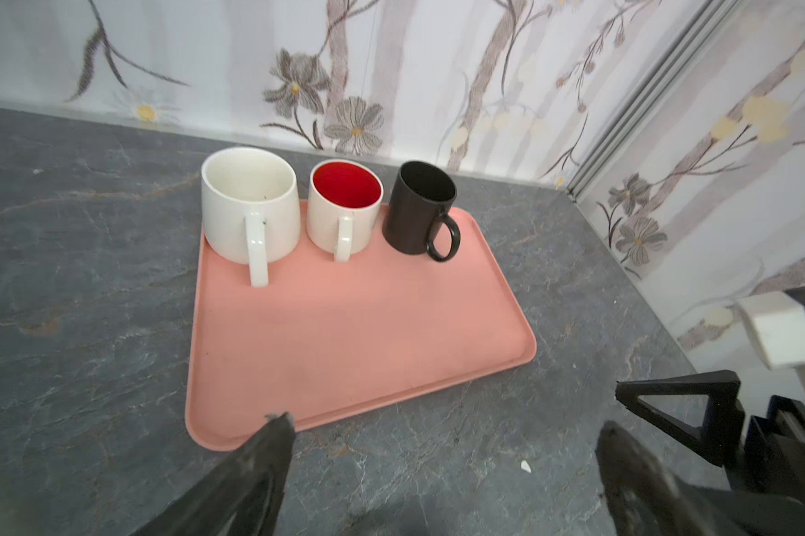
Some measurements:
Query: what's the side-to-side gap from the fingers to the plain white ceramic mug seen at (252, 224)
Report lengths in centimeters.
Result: left: 18
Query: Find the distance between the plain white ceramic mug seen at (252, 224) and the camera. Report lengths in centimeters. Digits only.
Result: 28
